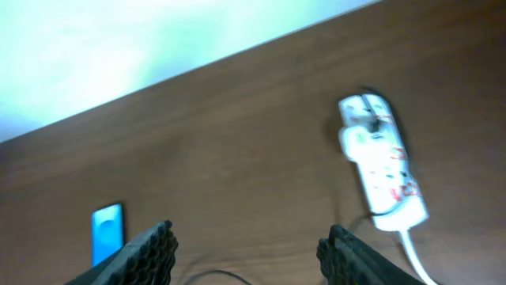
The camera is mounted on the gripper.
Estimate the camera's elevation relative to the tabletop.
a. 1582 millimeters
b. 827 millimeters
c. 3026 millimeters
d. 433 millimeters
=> d
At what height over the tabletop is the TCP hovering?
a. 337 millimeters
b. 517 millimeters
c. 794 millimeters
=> a
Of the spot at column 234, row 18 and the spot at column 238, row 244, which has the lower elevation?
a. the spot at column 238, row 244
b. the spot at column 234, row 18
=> a
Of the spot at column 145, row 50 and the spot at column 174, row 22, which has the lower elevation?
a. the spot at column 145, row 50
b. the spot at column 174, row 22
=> a
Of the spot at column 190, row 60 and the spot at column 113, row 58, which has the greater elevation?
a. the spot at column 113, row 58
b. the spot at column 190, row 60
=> a
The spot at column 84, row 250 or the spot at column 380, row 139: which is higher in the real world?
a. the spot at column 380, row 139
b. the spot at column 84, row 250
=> a
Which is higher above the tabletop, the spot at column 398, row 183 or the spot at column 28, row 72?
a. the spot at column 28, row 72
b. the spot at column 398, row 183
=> a
